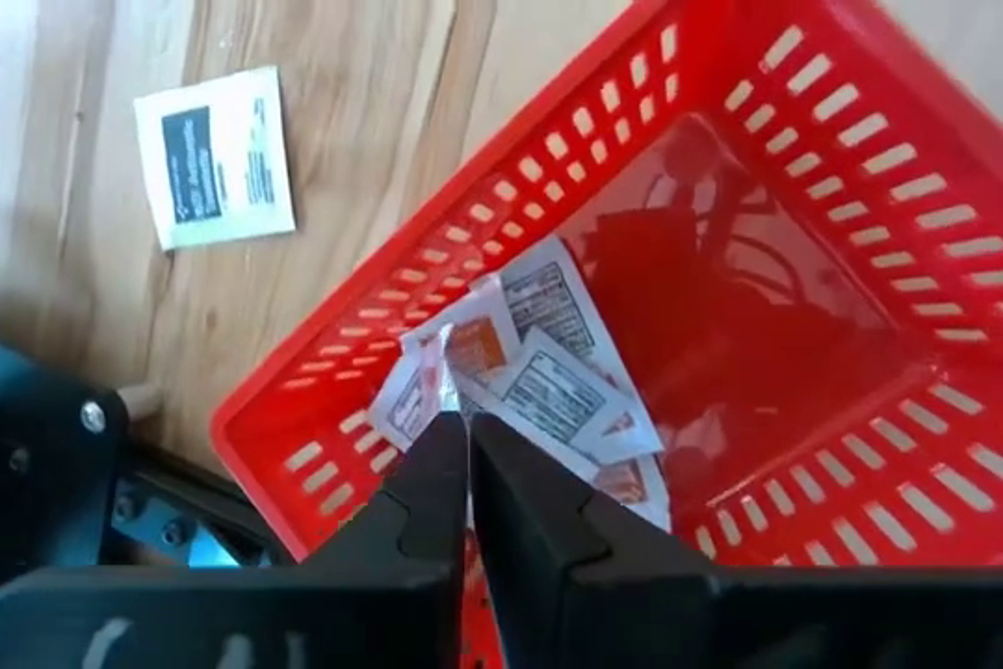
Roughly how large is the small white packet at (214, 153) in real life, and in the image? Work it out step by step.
True span ≈ 5.2 cm
Edges: (205, 83), (227, 239)
Span in pixels = √((227 − 205)² + (239 − 83)²) = 158 px
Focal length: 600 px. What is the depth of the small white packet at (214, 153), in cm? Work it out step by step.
Distance from the camera = focal length × true span / span in pixels = 600 × 5.2 / 158 = 19.7 cm
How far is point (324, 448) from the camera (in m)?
0.168
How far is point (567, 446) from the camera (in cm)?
16.2
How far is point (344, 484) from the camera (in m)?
0.165
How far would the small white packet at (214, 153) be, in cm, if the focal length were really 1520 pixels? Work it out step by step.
Distance from the camera = focal length × true span / span in pixels = 1520 × 5.2 / 158 = 50.0 cm
